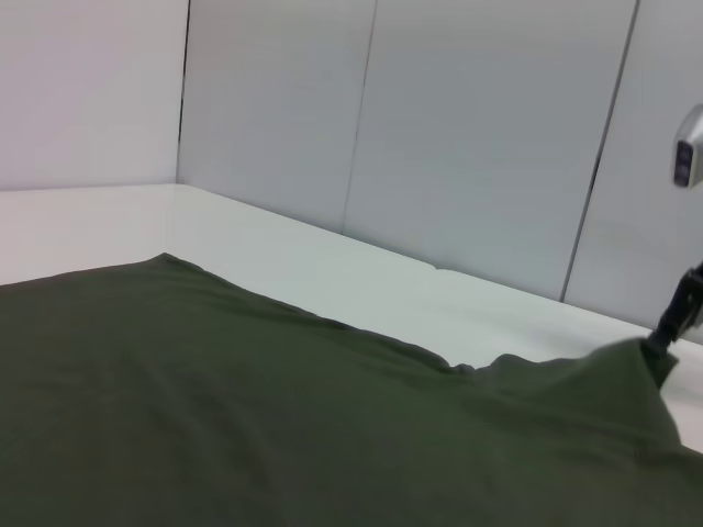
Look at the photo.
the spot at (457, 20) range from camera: 98.6 cm
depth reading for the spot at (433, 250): 107.7 cm
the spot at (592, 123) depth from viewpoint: 91.2 cm
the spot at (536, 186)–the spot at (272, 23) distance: 53.1 cm
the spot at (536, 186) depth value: 96.7 cm
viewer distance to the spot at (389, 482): 45.7 cm
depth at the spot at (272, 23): 115.0 cm
